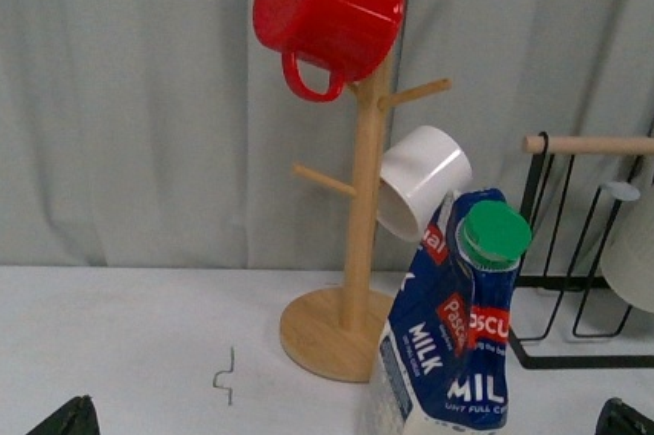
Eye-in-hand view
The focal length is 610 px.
(1) From where this photo was taken, how far away is the cup seen at (327,5) (cm)? Digits only.
Solution: 34.9
(2) wrist cam says up or down from the gripper axis for the cup seen at (327,5)?
Solution: up
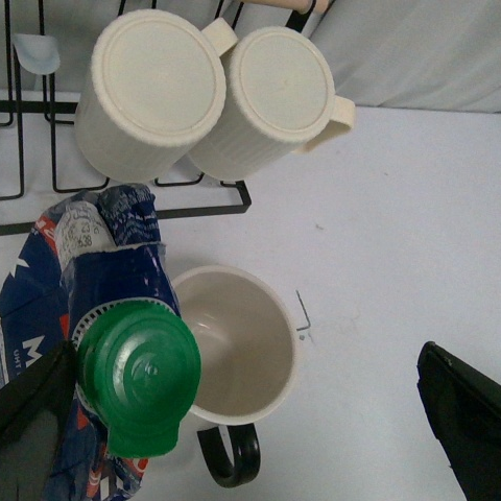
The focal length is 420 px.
(3) From where this photo was taken, how far away is the cup seen at (152,98) (cm)? Digits only.
Solution: 21.9
(4) wrist cam says up or down from the gripper axis for the cup seen at (152,98)?
Solution: up
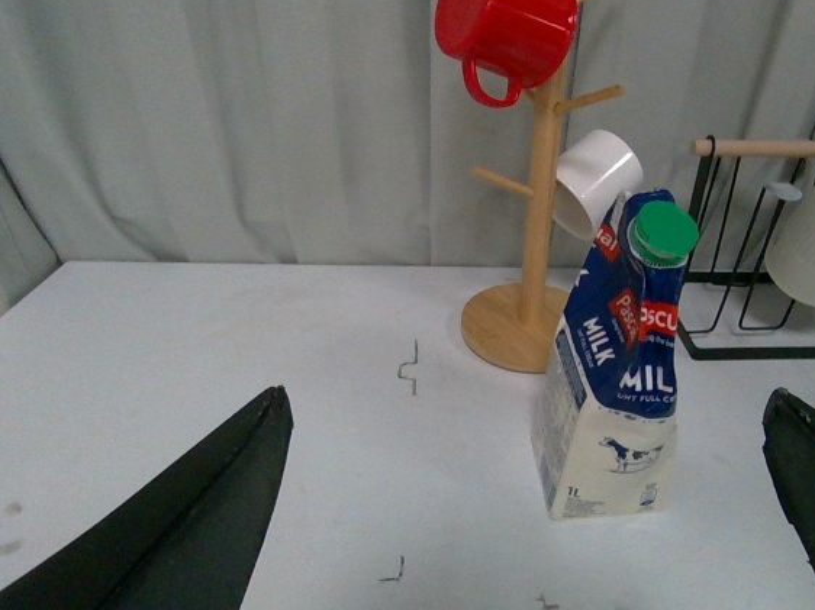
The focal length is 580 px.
(5) From where this photo was taken, how far away is the cup seen at (503,16) (cm)? Digits only.
Solution: 34.7
(6) wrist cam says up or down from the gripper axis for the cup seen at (503,16)?
Solution: up
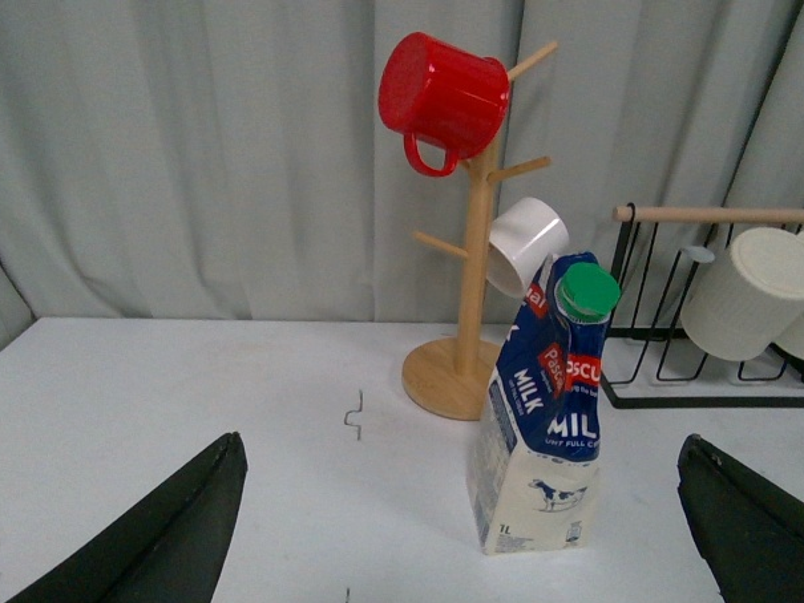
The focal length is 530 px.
(7) From where this photo was taken, how far away is the cup seen at (444,96) (cm)? Digits only.
Solution: 34.9
(8) wrist cam says up or down from the gripper axis for the cup seen at (444,96)?
Solution: up
